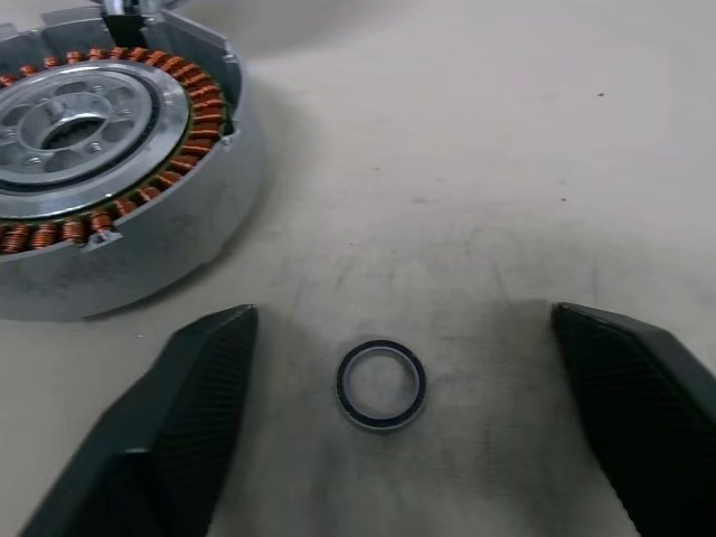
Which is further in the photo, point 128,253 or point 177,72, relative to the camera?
point 177,72

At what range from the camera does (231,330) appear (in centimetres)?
8.1

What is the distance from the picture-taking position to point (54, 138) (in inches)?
4.59

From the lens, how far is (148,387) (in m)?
0.064

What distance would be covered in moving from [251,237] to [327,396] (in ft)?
0.160

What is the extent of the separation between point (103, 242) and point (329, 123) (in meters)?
0.081

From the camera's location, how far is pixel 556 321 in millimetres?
100

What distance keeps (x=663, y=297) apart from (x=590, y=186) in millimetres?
37

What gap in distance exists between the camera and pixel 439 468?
0.288 ft

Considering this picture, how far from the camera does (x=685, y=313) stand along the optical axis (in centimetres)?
10.3

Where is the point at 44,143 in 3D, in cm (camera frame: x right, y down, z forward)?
(-8.0, -3.2, 11.4)

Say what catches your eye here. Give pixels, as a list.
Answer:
- small metal ring (382, 384)

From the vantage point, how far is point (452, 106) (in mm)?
147

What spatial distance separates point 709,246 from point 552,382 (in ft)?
0.198

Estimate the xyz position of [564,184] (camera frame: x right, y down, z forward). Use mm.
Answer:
(62, -24, 127)

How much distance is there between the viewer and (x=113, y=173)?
0.104m

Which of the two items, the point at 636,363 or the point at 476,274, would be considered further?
the point at 476,274
